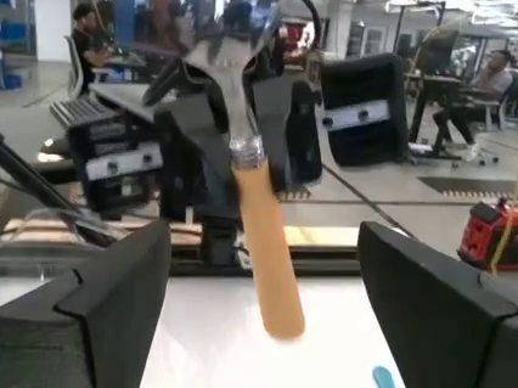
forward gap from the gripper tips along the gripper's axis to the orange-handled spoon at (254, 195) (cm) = 4
